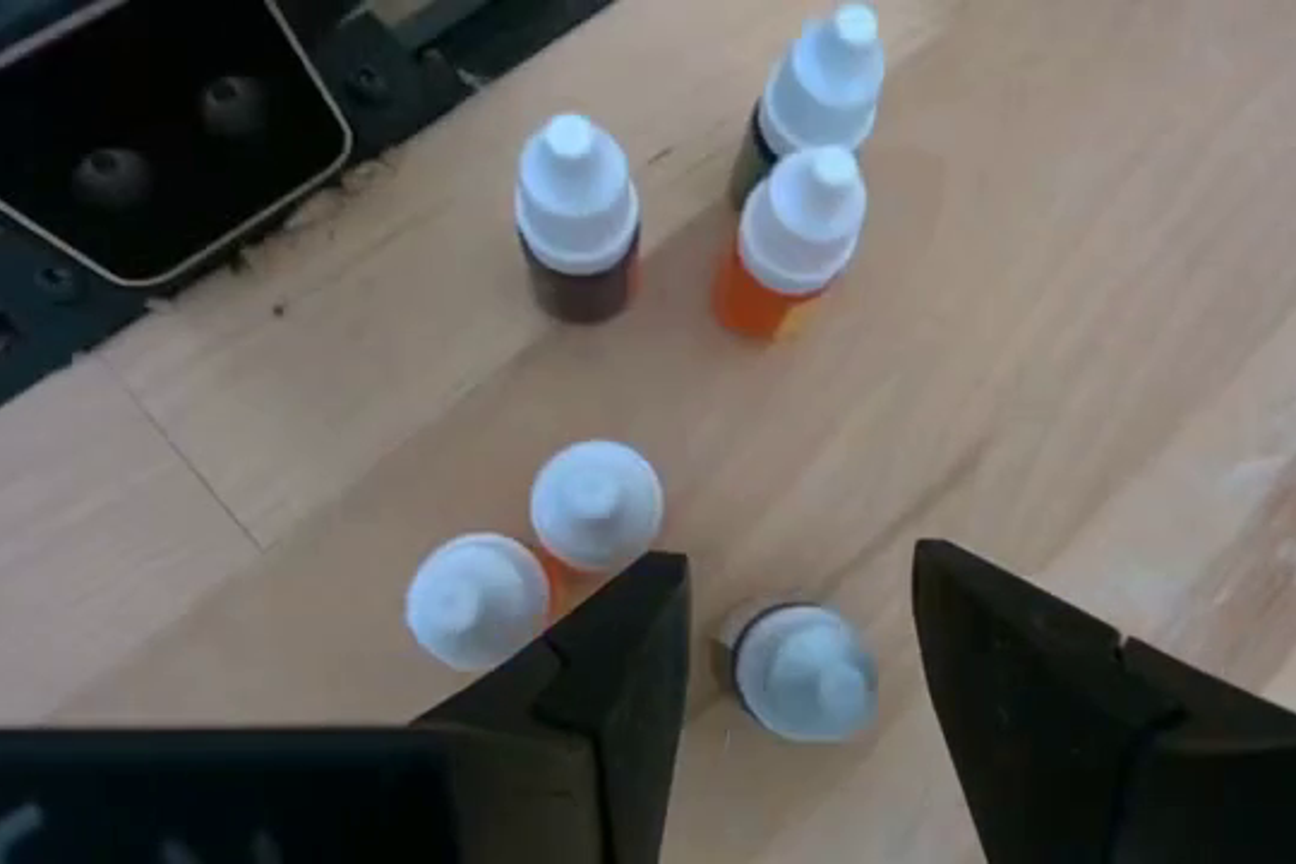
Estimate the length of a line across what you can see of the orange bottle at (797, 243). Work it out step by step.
Physical size ≈ 1.7 cm
Endpoints: (740, 221), (848, 263)
Size in pixels = √((848 − 740)² + (263 − 221)²) = 116 px
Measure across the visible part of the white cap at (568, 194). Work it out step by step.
Physical size ≈ 1.6 cm
Endpoints: (517, 194), (634, 194)
Size in pixels = 634 − 517 = 117 px
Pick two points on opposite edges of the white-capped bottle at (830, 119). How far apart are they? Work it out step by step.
Physical size ≈ 1.7 cm
Endpoints: (766, 90), (866, 136)
Size in pixels = √((866 − 766)² + (136 − 90)²) = 110 px
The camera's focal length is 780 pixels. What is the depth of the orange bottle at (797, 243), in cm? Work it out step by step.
Depth = focal length × physical size / size in pixels = 780 × 1.7 / 116 = 11.4 cm
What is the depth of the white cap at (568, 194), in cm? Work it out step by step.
Depth = focal length × physical size / size in pixels = 780 × 1.6 / 117 = 10.7 cm
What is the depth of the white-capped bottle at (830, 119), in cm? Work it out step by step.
Depth = focal length × physical size / size in pixels = 780 × 1.7 / 110 = 12.1 cm
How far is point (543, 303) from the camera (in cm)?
13.6
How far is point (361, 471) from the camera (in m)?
0.130
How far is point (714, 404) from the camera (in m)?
0.141
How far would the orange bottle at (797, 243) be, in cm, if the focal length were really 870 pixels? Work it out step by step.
Depth = focal length × physical size / size in pixels = 870 × 1.7 / 116 = 12.8 cm
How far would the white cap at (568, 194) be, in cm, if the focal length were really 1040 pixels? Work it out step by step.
Depth = focal length × physical size / size in pixels = 1040 × 1.6 / 117 = 14.2 cm
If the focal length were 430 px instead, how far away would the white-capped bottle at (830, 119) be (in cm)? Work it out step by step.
Depth = focal length × physical size / size in pixels = 430 × 1.7 / 110 = 6.6 cm
